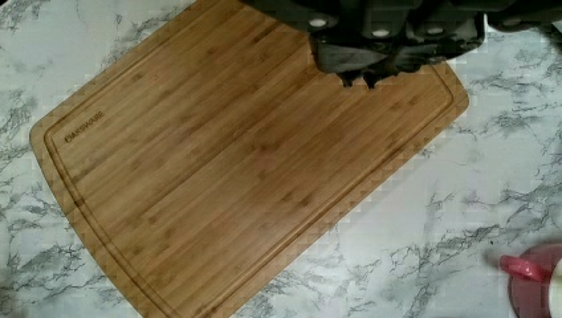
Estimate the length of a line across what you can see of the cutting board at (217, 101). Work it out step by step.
Physical size ≈ 29.2 cm
Opposite edges: (157, 31), (327, 229)
Size in pixels = √((327 - 157)² + (229 - 31)²) = 261 px
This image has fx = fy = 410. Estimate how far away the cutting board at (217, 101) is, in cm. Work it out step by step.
Depth = focal length · physical size / size in pixels = 410 · 29.2 / 261 = 45.9 cm
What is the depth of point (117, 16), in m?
0.488
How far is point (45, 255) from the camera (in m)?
0.426
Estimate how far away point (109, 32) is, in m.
0.484
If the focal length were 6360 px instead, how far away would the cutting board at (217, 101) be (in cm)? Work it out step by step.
Depth = focal length · physical size / size in pixels = 6360 · 29.2 / 261 = 711.5 cm
